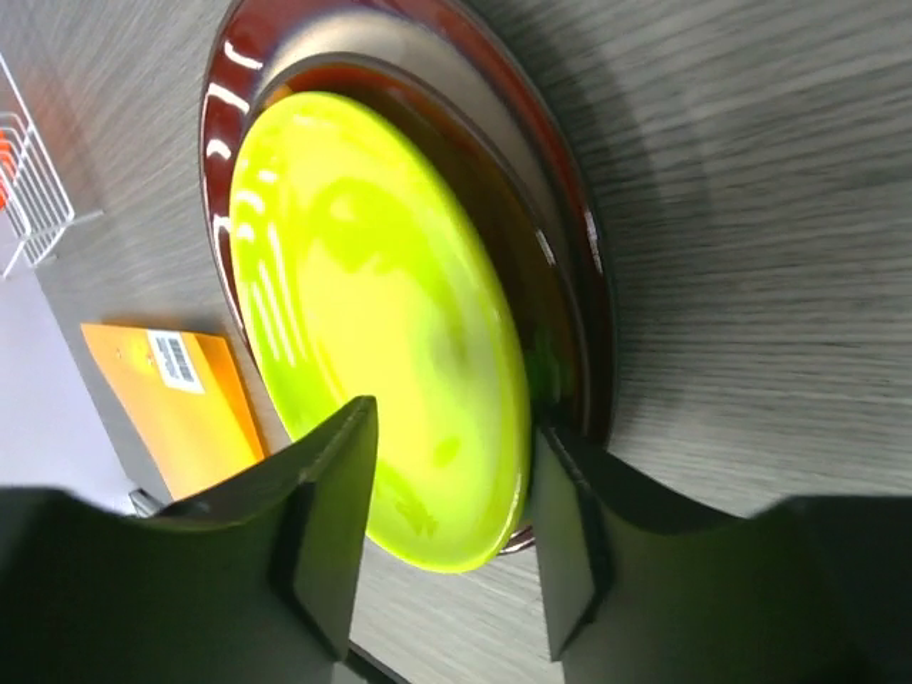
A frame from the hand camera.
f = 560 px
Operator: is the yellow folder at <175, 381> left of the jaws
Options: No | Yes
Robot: Yes
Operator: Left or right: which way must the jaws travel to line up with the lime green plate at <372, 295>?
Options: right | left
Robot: left
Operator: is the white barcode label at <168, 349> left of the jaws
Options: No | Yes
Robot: Yes
